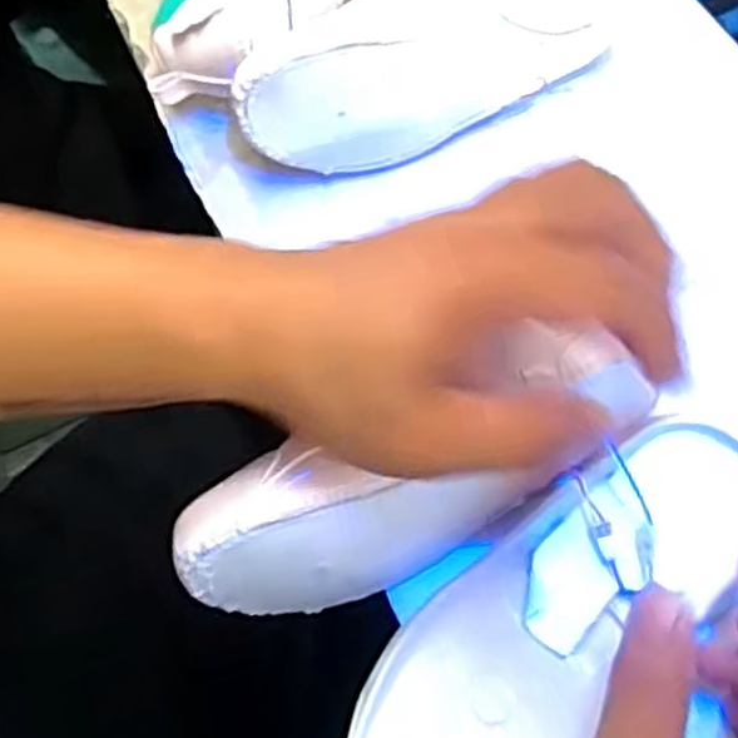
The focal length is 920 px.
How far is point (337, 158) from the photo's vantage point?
17.67 inches

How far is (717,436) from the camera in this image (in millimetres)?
361

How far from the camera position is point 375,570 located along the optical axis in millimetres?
364

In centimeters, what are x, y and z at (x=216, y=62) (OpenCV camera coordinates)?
(-7.7, -15.4, 45.3)

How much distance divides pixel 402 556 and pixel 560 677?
72mm

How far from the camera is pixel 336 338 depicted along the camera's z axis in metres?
0.275

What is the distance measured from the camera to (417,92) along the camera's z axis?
430mm

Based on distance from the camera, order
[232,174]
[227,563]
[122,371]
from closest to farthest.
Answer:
[122,371] < [227,563] < [232,174]

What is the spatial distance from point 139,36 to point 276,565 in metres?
0.335

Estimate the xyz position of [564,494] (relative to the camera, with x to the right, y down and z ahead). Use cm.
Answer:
(7.7, 4.9, 36.6)

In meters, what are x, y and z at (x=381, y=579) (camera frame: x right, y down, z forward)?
(0.006, 0.080, 0.370)

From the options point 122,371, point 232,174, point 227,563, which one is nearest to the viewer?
point 122,371

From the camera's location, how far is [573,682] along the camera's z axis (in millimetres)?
350

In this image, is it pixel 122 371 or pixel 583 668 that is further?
pixel 583 668

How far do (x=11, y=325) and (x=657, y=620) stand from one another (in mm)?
225

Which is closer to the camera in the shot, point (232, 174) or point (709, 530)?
point (709, 530)

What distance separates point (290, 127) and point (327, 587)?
0.210 m

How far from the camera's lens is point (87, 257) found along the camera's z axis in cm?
30.7

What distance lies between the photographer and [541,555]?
36.2 centimetres

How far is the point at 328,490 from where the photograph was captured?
1.068ft

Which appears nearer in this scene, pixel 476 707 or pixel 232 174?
pixel 476 707

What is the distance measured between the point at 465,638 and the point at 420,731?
3.6 centimetres

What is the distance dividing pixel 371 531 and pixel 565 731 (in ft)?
0.326
